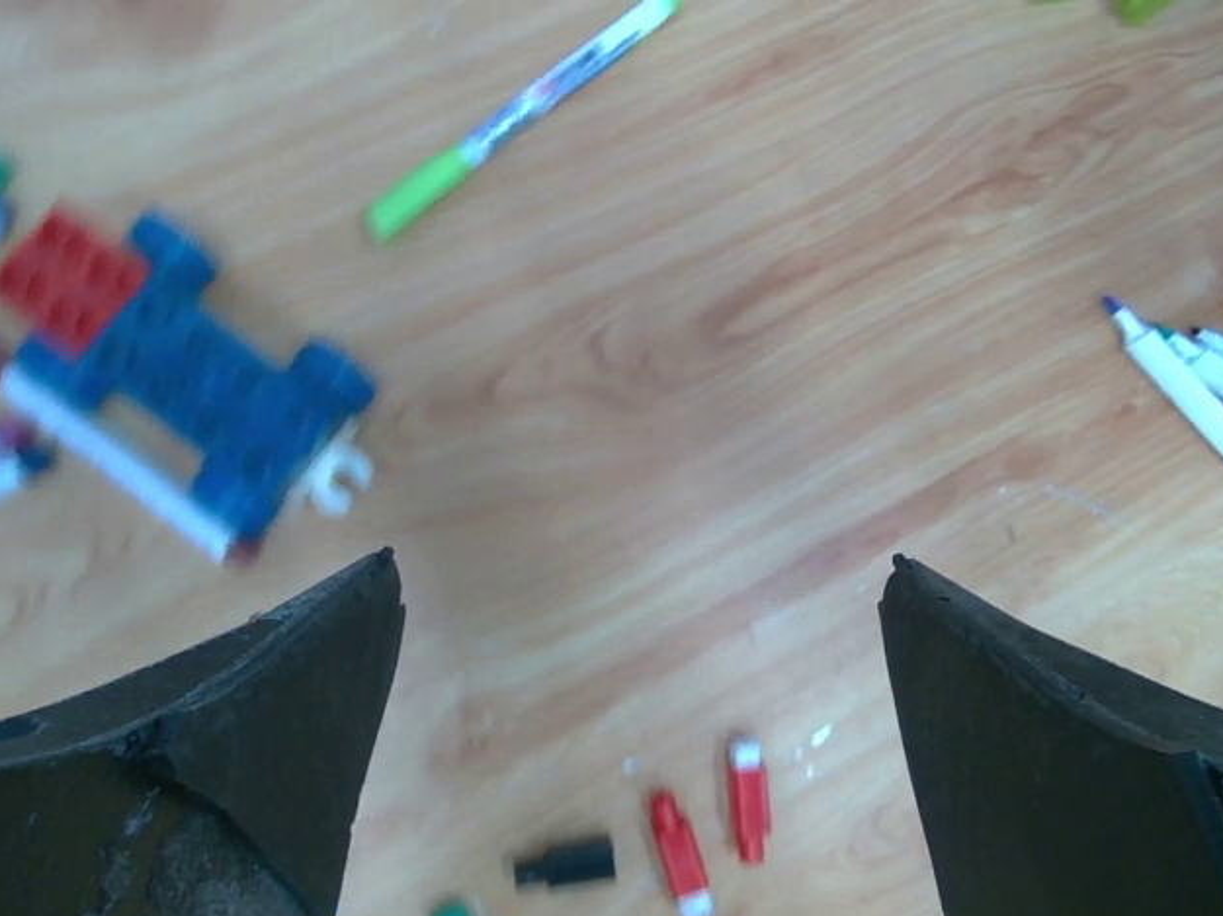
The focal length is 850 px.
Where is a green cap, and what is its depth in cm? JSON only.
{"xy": [432, 180], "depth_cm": 28.6}
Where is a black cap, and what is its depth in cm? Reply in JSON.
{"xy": [571, 864], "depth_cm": 27.4}
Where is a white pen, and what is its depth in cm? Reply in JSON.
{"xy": [1151, 352], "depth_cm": 32.7}
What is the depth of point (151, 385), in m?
0.23
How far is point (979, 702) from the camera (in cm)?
10.5
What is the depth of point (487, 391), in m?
0.29
